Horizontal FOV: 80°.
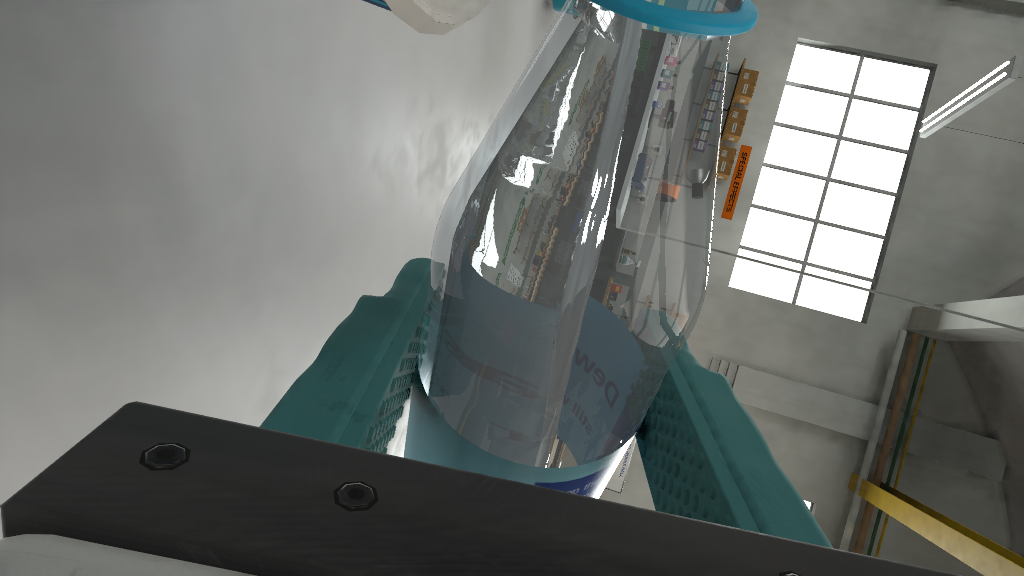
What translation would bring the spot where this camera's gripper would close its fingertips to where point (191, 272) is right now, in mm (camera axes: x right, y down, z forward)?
(-106, -15, 3)

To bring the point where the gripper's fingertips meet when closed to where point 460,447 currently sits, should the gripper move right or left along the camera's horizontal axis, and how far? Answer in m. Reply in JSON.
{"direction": "left", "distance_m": 0.018}

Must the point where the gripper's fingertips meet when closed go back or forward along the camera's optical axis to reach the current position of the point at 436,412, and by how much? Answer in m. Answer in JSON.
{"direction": "back", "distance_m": 0.047}

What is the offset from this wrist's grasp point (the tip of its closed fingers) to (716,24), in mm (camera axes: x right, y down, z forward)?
(22, -47, -101)

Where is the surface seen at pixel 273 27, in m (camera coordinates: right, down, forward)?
(-0.076, -0.083, 0.194)

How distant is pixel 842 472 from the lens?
743.1 cm

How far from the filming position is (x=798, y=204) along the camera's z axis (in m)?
7.915

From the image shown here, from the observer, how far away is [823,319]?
761.0 centimetres

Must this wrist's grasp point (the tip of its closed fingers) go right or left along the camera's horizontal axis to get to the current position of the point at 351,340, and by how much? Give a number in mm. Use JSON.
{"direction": "left", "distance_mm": 39}

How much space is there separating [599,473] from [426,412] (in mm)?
43

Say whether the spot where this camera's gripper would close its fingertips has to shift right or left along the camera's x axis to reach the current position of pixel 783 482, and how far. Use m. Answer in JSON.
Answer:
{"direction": "right", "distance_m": 0.041}

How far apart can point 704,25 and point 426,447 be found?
0.366 ft

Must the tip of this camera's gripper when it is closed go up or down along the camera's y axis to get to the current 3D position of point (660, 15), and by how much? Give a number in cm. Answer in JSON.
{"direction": "up", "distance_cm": 4.7}

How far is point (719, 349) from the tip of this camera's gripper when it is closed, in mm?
8088

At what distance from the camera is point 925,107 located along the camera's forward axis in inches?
300.29

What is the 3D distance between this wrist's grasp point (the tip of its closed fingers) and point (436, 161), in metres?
0.205

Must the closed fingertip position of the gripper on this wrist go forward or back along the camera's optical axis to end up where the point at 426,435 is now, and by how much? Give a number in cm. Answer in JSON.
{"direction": "back", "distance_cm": 3.7}

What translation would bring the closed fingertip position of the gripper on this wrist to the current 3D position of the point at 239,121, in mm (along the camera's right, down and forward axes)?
(-92, -62, 5)

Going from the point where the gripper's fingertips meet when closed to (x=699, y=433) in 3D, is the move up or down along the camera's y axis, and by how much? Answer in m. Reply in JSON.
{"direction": "down", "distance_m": 0.018}
